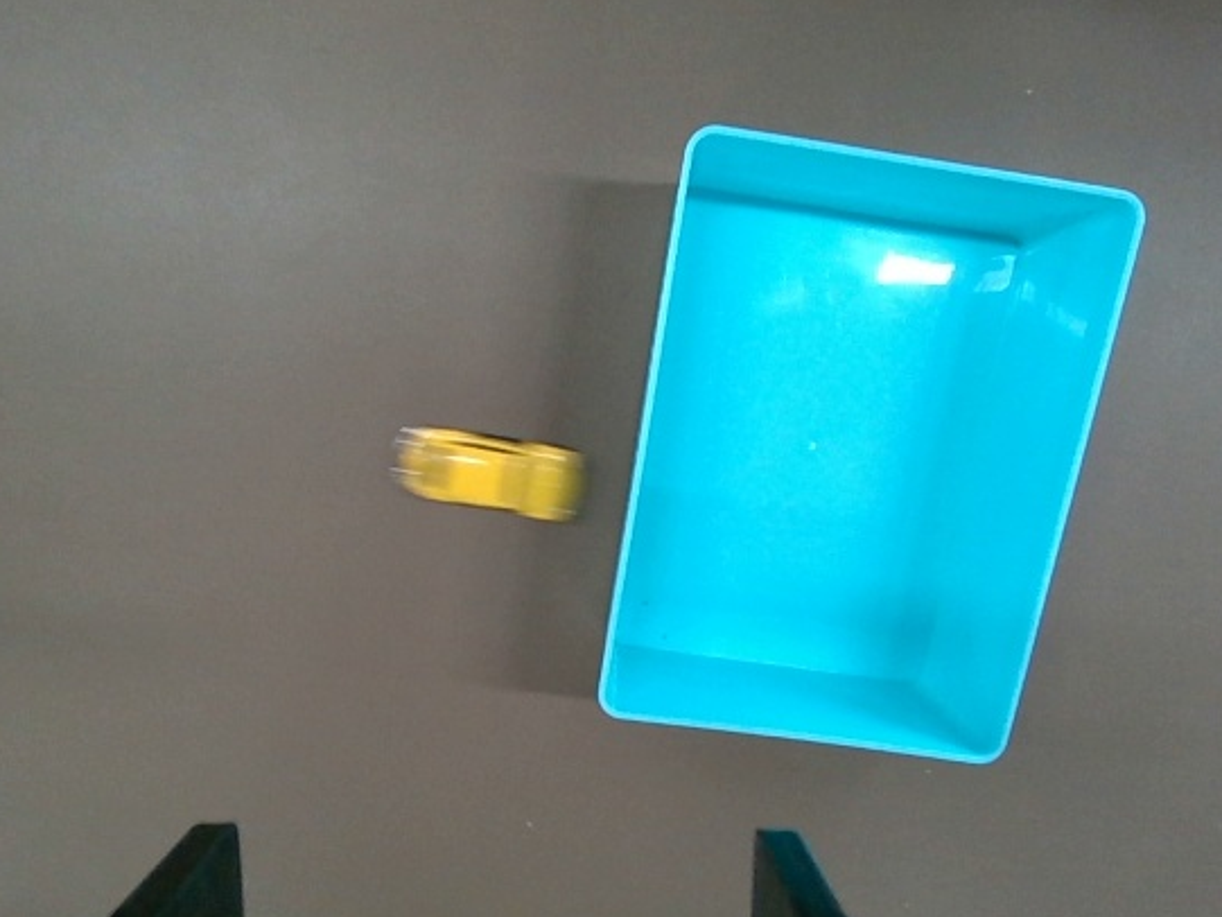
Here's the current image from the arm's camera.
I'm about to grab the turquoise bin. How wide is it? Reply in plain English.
About 250 millimetres.
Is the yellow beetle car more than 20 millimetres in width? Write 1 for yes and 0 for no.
1
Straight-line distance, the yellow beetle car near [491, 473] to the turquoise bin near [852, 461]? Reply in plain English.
~237 millimetres
